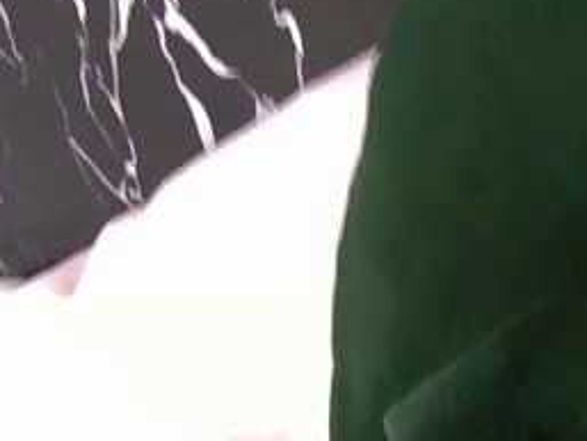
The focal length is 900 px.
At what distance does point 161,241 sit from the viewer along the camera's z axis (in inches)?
11.20

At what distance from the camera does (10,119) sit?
0.34 meters

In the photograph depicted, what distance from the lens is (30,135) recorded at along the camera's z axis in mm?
338

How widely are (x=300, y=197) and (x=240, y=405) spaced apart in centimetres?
8.1

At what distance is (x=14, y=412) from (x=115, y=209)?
0.14m

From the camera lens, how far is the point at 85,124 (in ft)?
1.02

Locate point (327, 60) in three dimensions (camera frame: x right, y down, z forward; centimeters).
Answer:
(0.9, -3.9, 22.9)

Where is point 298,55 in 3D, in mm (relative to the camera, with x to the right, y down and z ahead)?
(2, -41, 236)

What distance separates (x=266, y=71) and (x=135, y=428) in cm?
15.8

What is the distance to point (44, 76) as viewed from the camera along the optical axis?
0.32 metres

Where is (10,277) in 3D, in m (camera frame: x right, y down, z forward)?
(-0.112, 0.024, 0.378)

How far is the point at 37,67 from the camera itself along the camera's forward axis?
0.32 meters

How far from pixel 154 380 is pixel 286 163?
112mm

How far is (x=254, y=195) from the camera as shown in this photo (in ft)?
0.84

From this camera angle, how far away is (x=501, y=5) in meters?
0.17

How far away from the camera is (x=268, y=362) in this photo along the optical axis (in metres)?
0.27
